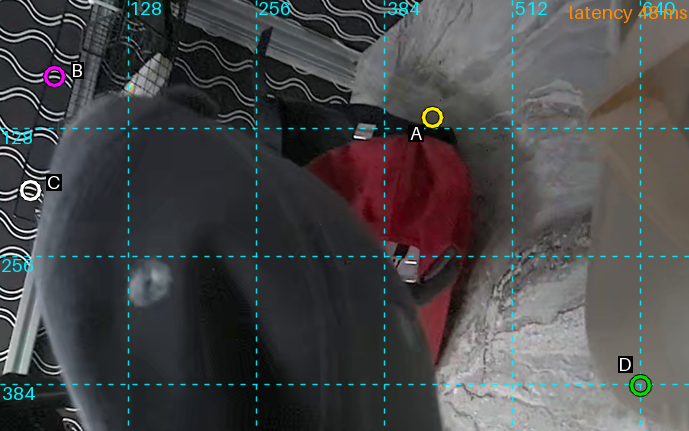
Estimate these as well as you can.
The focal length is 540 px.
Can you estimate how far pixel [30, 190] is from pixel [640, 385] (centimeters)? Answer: 72.0
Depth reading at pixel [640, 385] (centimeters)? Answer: 29.0
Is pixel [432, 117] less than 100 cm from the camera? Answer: yes
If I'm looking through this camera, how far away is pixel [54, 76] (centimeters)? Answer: 74.4
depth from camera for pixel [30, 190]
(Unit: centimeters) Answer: 70.1
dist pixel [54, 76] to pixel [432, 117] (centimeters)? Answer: 51.8
